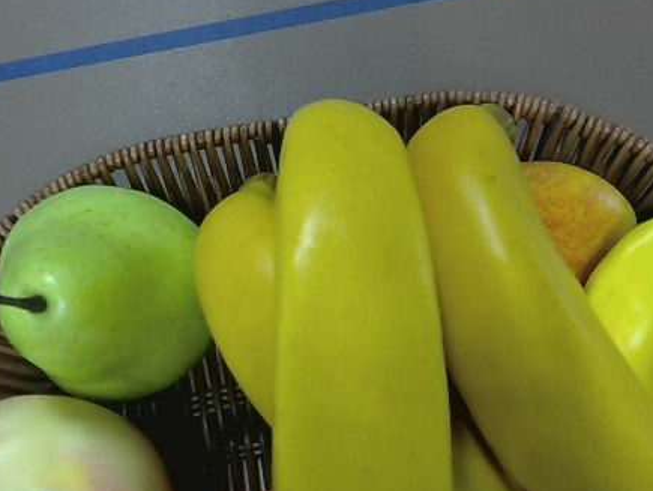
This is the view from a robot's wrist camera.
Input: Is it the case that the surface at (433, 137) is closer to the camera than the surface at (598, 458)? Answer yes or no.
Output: No.
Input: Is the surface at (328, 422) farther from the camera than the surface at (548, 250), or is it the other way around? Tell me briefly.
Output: Looks like the surface at (548, 250).
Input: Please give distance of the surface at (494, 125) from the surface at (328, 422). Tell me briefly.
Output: It comes to 0.106 m.
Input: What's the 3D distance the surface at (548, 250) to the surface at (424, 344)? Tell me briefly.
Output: Best guess: 0.048 m.
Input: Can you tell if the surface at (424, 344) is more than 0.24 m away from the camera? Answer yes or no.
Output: No.
